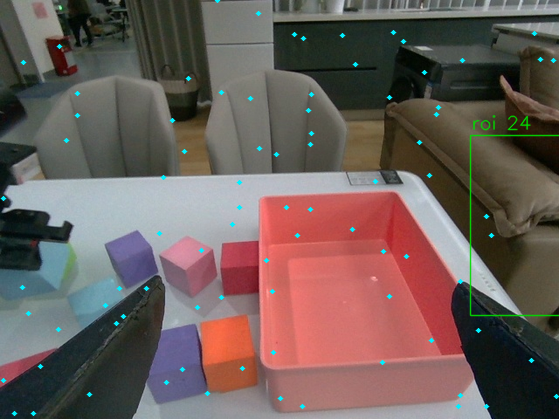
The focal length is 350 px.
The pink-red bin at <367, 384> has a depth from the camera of 37 cm.
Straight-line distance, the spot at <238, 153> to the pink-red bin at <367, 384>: 85 cm.
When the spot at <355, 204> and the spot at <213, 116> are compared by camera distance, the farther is the spot at <213, 116>.
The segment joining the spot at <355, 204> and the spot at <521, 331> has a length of 55 cm.
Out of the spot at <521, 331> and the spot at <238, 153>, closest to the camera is the spot at <521, 331>.
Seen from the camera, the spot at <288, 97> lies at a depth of 107 cm.
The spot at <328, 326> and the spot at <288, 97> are 77 cm apart.
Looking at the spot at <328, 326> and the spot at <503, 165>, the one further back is the spot at <503, 165>.
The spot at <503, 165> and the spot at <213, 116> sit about 88 cm from each other.
